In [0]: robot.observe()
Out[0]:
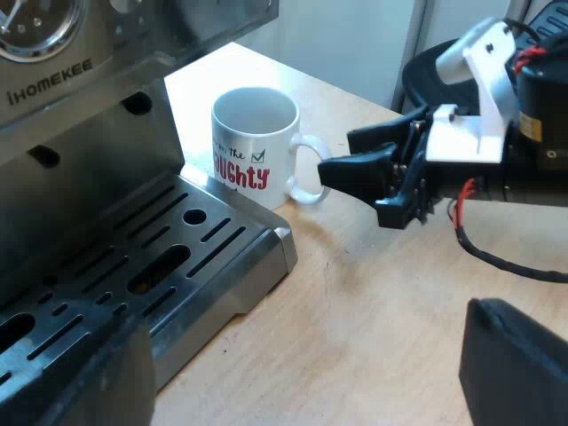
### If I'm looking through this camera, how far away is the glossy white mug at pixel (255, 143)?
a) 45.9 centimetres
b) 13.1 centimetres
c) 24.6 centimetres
a)

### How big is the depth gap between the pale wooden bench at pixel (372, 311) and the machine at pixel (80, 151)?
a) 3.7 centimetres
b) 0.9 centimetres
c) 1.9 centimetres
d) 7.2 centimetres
d)

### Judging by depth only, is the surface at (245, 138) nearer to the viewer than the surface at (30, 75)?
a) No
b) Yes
a)

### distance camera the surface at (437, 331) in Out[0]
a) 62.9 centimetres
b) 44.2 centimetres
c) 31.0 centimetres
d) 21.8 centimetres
b)

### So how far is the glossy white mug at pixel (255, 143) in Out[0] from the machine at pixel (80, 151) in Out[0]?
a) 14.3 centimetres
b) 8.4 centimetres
a)

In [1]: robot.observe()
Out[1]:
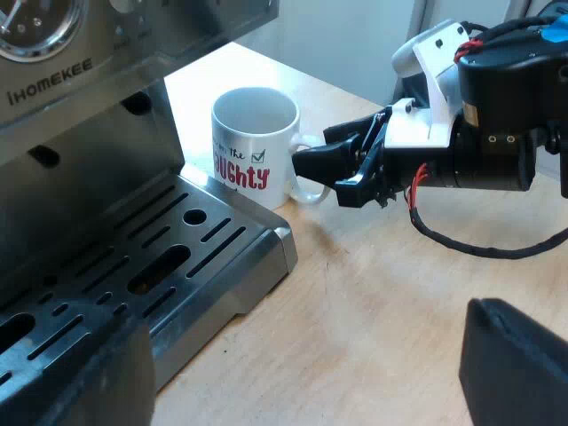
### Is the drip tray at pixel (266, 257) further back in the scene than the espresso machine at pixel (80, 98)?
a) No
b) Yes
b)

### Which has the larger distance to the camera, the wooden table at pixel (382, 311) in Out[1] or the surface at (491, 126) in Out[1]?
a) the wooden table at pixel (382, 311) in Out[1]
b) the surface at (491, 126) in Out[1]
a)

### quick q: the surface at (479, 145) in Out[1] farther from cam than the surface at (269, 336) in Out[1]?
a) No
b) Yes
a)

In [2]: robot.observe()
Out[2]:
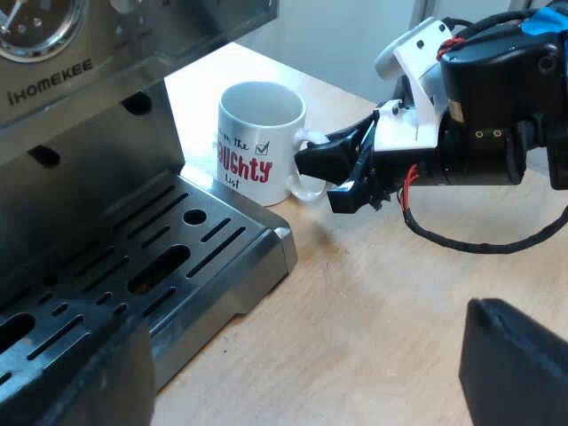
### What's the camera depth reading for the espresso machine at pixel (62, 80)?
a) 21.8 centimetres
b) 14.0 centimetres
a)

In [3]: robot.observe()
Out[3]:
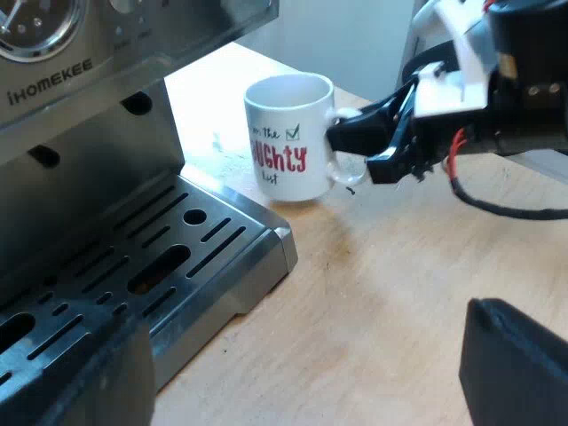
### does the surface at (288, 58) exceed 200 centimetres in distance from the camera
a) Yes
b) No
b)

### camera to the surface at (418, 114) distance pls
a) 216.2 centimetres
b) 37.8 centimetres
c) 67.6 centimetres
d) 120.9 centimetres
b)

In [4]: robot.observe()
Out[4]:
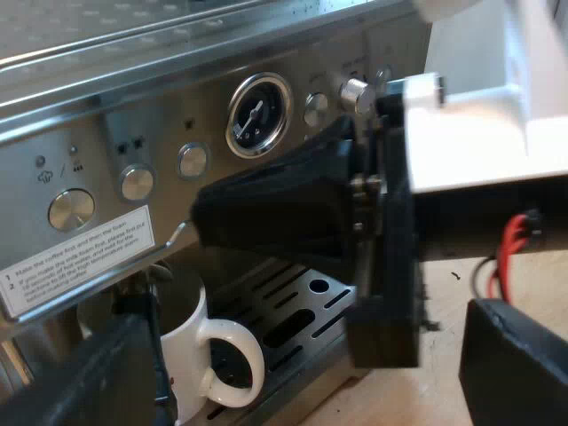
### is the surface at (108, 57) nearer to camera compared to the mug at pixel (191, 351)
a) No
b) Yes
b)

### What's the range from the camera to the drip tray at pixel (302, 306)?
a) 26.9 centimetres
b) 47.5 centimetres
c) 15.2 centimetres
b)

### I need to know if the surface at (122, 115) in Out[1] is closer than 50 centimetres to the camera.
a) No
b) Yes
b)

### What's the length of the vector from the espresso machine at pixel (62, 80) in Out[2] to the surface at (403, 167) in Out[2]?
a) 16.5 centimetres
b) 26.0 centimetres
b)

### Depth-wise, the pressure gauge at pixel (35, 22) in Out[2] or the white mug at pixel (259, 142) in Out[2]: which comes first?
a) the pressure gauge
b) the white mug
a)

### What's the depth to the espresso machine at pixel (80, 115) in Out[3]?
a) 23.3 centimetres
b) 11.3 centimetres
a)

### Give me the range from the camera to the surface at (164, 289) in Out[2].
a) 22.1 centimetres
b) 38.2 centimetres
b)

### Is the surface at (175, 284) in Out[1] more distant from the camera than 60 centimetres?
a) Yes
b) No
b)

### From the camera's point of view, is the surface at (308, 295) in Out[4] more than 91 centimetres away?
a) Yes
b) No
b)

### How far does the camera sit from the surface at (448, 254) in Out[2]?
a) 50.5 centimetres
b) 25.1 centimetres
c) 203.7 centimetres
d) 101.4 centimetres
a)

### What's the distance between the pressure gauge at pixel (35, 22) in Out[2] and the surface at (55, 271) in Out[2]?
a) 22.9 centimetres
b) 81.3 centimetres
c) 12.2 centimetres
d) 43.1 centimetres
a)

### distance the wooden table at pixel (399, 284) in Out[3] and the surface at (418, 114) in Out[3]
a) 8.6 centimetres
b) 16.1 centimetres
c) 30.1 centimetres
b)

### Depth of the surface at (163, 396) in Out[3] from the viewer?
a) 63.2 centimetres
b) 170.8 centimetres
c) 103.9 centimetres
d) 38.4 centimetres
d)

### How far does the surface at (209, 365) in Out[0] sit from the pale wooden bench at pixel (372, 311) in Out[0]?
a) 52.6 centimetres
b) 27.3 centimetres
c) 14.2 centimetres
c)

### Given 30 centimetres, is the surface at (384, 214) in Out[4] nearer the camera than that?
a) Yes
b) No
a)

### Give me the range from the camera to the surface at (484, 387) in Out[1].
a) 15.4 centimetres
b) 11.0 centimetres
b)

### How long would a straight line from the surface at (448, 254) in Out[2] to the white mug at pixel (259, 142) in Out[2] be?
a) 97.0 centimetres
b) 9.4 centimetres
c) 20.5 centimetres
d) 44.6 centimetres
c)

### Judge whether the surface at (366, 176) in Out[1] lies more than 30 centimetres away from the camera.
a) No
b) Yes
b)

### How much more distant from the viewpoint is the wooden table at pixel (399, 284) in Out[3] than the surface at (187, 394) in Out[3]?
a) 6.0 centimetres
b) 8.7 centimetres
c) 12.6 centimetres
b)

